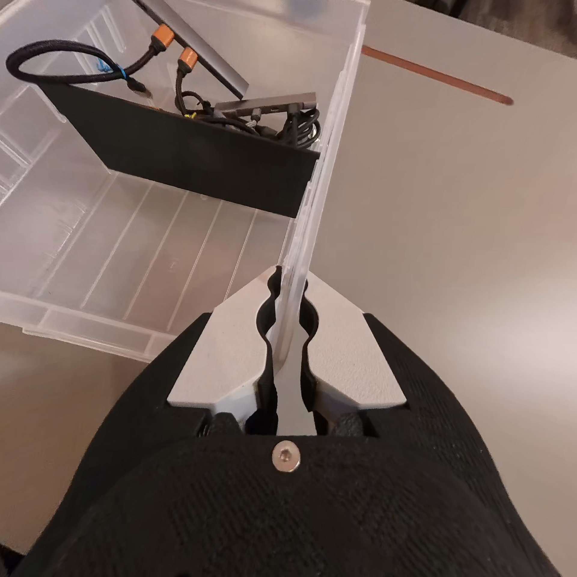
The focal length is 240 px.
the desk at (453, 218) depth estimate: 25.5 cm.
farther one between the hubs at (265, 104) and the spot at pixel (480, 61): The spot at pixel (480, 61).
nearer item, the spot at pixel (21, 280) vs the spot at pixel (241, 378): The spot at pixel (241, 378).
